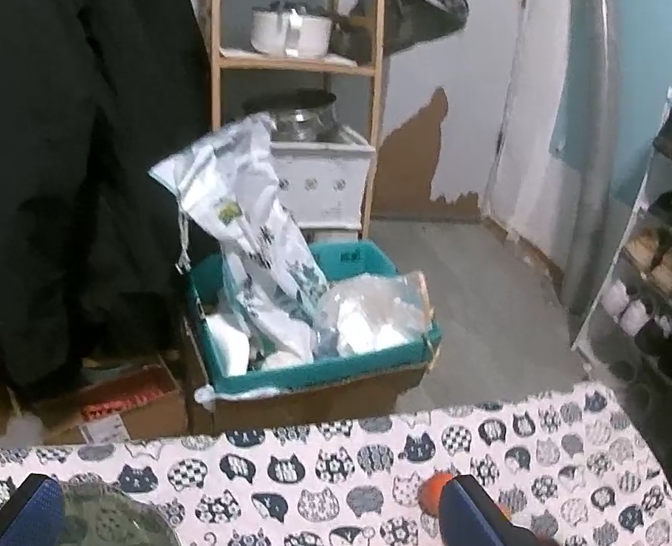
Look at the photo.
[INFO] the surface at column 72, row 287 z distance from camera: 600 mm
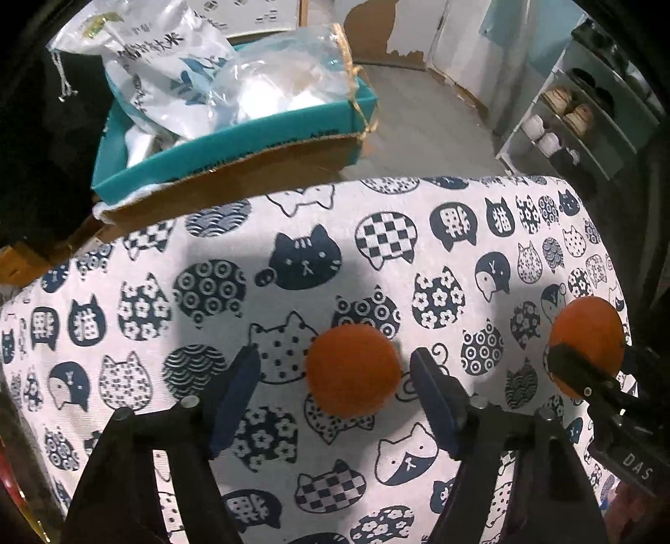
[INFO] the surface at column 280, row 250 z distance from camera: 138 mm
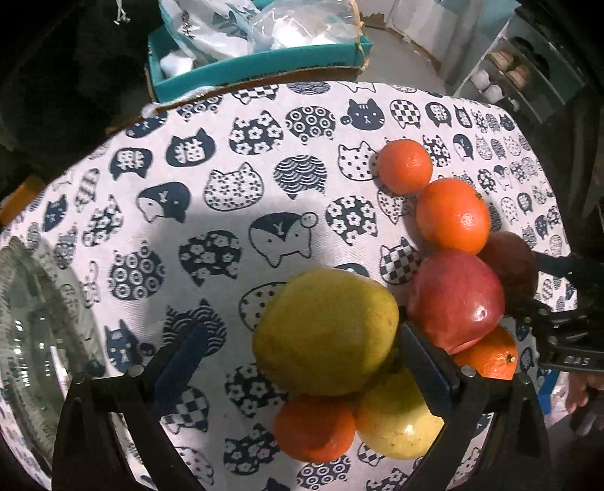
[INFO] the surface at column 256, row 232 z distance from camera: 149 mm
